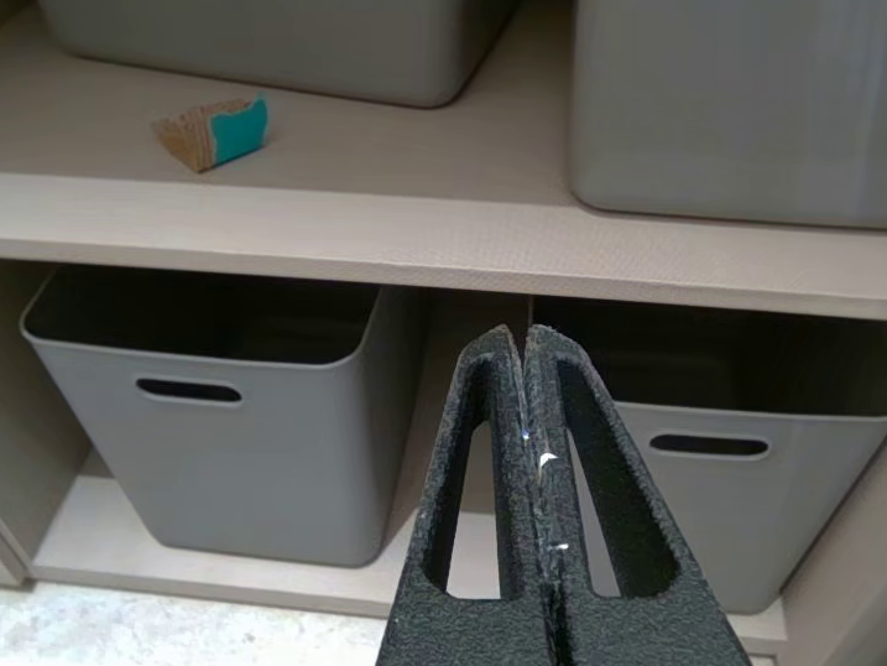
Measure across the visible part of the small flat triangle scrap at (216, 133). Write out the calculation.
Physical size ≈ 7.5 cm
Opposite edges: (166, 150), (269, 117)
Size in the image = √((269 - 166)² + (150 - 117)²) = 108 px
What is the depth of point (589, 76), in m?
0.418
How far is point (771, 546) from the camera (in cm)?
65.8
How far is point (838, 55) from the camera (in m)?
0.384
